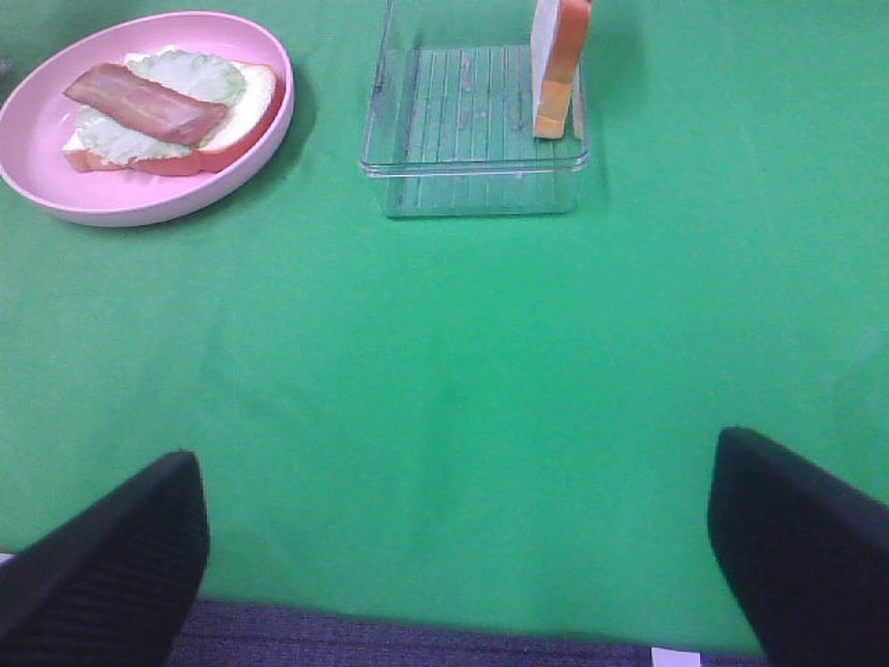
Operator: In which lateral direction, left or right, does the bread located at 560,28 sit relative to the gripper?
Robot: From what I can see, right.
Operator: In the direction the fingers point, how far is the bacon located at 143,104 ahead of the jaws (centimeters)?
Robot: That'd be 38.4 centimeters.
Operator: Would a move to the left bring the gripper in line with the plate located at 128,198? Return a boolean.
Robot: True
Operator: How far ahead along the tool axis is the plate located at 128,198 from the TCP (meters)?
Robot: Estimated 0.356 meters.
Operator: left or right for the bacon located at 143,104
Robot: The bacon located at 143,104? left.
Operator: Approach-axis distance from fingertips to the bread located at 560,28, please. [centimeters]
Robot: 31.8 centimeters ahead.
